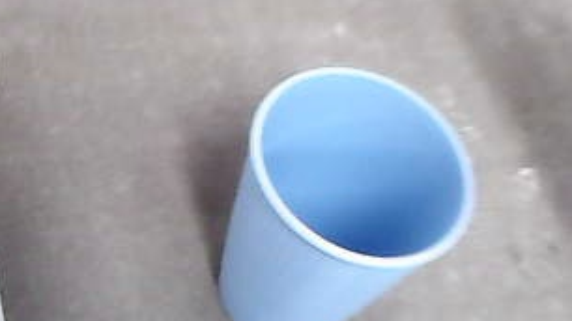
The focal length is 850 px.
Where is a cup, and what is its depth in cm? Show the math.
Position in the image: (357, 187)
Endpoints: (221, 265), (440, 114)
Apparent span = sqrt((440 - 221)**2 + (265 - 114)**2) = 266 px
Actual span ~ 10.7 cm
Distance = focal length * actual span / apparent span = 850 * 10.7 / 266 = 34.2 cm
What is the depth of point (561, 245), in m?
0.455
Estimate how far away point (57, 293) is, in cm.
35.1
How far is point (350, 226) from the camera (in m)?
0.377
